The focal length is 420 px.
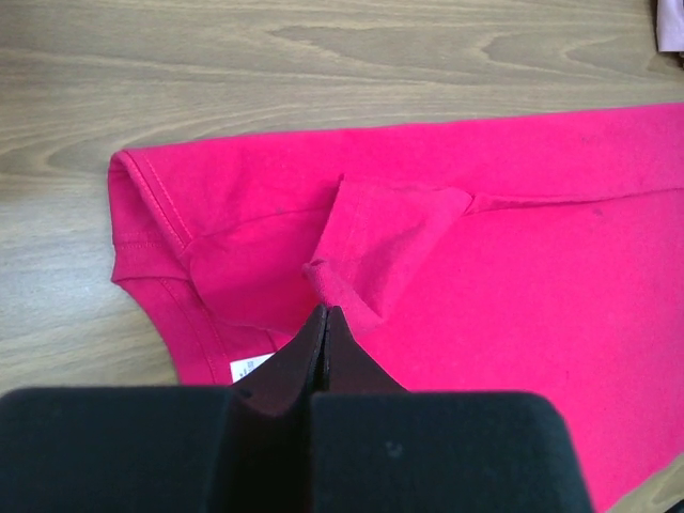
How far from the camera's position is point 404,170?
0.310 metres

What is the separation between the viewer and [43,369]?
0.216m

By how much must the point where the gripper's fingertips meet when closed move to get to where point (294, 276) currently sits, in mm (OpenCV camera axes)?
(-26, -9, 118)

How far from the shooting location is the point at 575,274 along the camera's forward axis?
384 mm

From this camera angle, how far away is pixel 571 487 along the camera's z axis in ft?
0.096

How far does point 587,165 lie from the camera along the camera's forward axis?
1.317 ft

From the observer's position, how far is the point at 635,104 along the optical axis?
44.7cm

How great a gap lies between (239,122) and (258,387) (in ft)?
0.743

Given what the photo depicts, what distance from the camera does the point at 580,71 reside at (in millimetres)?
412

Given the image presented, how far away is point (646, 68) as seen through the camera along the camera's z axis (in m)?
0.459

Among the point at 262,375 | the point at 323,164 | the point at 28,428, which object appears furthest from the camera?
the point at 323,164

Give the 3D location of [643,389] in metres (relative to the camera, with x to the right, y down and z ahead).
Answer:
(0.300, 0.128, 0.415)

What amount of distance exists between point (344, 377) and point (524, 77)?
1.272 feet

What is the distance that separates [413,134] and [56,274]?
250mm

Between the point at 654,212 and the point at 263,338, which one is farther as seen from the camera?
the point at 654,212

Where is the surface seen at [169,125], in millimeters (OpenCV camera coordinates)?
(-105, -82, 250)

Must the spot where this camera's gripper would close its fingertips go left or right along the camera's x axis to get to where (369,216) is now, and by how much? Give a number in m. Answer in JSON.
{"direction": "right", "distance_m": 0.022}

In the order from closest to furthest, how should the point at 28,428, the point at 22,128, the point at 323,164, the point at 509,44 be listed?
1. the point at 28,428
2. the point at 22,128
3. the point at 323,164
4. the point at 509,44

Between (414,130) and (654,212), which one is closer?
(414,130)

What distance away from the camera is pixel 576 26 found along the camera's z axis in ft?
1.362

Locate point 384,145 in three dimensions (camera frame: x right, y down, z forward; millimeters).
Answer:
(29, -85, 306)

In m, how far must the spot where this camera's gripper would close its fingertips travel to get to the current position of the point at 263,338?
0.122

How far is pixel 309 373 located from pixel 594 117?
44.7 cm

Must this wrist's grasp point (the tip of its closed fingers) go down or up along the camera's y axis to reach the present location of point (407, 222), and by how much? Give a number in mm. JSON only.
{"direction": "up", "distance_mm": 45}

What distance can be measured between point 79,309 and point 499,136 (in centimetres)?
33.3

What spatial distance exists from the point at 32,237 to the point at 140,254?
0.053 meters
